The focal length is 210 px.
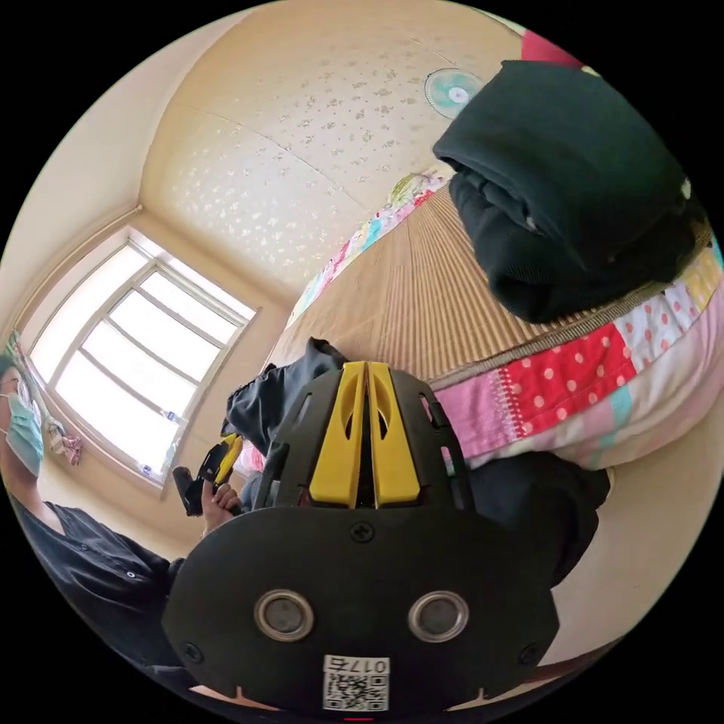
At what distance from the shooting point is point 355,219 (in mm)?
1344

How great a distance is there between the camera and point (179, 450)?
3.743 feet

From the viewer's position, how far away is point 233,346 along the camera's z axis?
1673 millimetres

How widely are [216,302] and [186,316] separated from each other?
1.106ft

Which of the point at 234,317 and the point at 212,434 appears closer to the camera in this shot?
the point at 212,434

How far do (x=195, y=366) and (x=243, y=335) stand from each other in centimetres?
53.0

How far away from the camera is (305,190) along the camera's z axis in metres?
1.20

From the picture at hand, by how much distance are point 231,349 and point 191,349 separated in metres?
0.41

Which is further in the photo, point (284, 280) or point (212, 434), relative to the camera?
point (284, 280)

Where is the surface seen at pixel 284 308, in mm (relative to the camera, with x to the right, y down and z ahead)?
(-836, -658, 2118)

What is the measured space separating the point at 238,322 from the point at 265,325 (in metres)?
0.31

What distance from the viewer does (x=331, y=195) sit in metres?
1.21

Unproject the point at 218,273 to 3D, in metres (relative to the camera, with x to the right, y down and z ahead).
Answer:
(-1.486, -0.989, 1.746)

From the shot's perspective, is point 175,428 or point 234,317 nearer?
point 175,428

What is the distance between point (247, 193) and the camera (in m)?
1.21

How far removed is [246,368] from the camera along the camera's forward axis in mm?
1692

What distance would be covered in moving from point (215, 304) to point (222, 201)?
996 millimetres

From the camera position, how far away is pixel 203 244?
161.2cm

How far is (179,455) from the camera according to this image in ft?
3.71

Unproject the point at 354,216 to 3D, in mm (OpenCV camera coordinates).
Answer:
(-65, -1129, 1328)

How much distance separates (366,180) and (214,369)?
185.6cm
